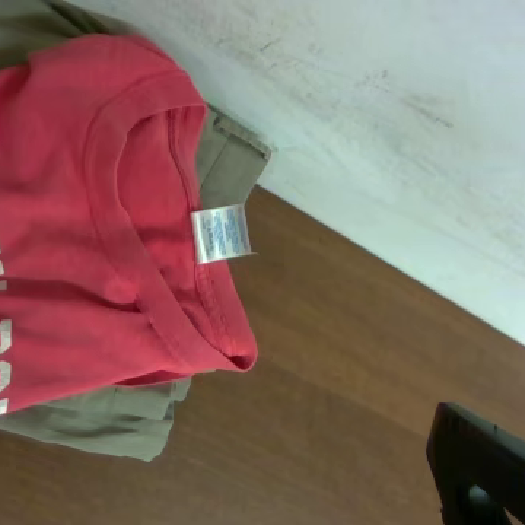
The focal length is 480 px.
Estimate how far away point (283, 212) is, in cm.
45.9
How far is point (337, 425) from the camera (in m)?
0.428
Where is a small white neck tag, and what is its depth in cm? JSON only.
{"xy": [220, 223], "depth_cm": 31.1}
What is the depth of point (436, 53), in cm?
27.3
